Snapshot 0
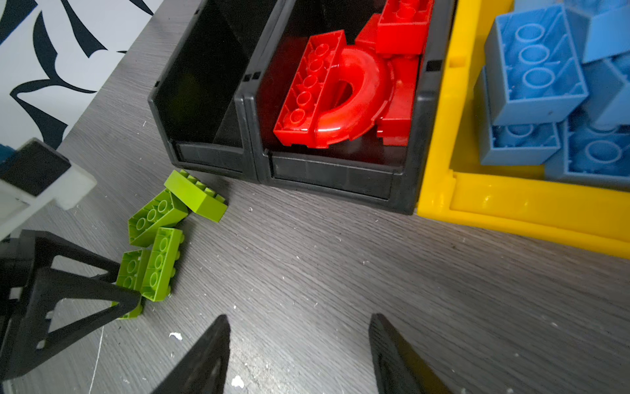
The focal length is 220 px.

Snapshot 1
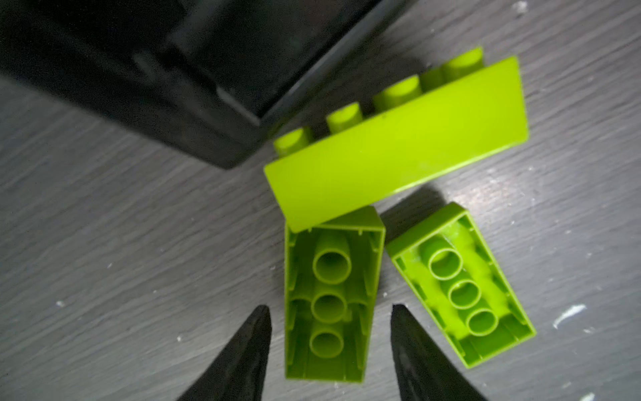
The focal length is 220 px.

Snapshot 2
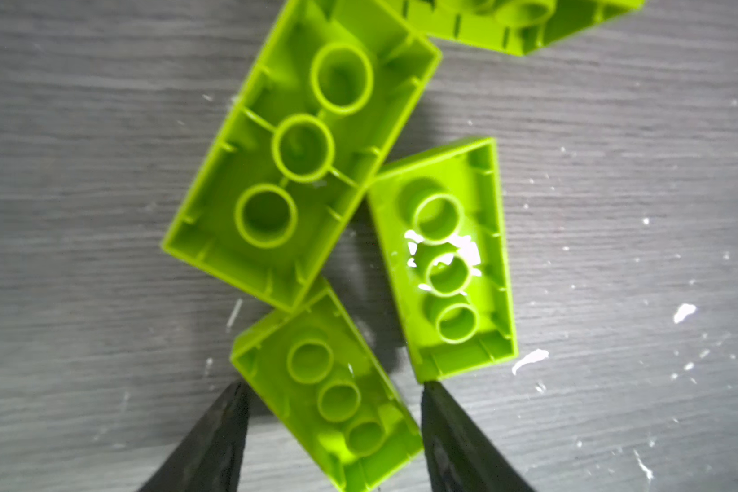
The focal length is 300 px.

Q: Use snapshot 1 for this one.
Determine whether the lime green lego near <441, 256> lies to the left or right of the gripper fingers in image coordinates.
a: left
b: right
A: b
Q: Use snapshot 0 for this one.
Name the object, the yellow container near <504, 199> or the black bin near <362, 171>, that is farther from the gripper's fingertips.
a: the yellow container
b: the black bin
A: a
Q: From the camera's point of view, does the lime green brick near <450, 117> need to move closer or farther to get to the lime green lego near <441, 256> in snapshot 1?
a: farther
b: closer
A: a
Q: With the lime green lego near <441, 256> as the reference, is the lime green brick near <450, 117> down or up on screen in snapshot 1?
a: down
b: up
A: b
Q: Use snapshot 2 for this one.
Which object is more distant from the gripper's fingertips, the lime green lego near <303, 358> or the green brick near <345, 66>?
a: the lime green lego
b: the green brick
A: b
